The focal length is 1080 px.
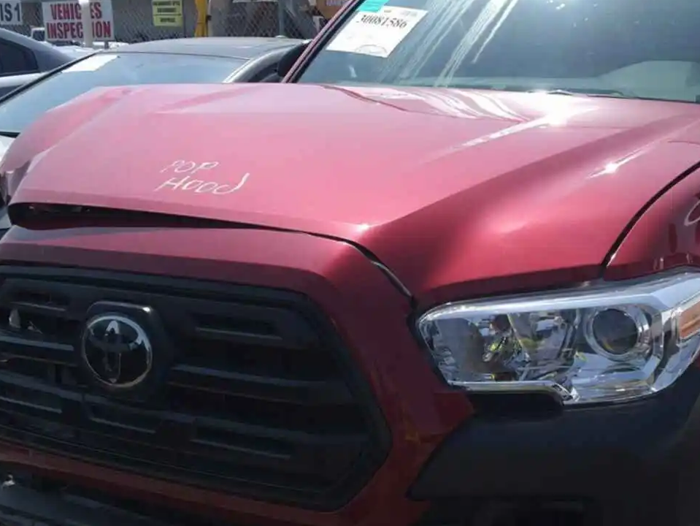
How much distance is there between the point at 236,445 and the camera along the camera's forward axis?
205 cm

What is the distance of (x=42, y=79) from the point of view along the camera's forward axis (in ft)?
20.2

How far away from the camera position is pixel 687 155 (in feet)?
7.53

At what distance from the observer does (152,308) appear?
2075 millimetres

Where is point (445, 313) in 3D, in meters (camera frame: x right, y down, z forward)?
(0.17, 0.09, 1.90)

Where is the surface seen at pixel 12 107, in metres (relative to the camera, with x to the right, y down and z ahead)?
(-1.81, -0.84, 5.94)

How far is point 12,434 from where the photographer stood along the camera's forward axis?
2384mm

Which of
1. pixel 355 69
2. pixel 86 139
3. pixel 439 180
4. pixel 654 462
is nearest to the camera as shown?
pixel 654 462

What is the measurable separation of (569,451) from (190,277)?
30.1 inches

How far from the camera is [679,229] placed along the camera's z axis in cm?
199

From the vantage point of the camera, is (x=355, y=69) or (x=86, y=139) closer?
(x=86, y=139)

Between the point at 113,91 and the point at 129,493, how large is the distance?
4.66 feet

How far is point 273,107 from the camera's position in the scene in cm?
281

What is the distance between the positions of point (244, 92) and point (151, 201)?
3.27ft

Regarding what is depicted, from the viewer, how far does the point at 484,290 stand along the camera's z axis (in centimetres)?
190

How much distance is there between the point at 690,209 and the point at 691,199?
0.03 meters

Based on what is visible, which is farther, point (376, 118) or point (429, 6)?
point (429, 6)

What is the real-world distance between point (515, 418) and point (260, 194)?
2.20ft

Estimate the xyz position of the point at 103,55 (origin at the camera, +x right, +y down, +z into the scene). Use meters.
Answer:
(-1.42, -1.20, 6.35)

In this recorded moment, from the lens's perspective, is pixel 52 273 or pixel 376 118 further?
pixel 376 118

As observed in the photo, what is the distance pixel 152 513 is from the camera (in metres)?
2.22

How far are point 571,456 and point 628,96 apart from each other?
1.42m

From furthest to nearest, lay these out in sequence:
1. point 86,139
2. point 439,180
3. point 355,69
point 355,69 → point 86,139 → point 439,180
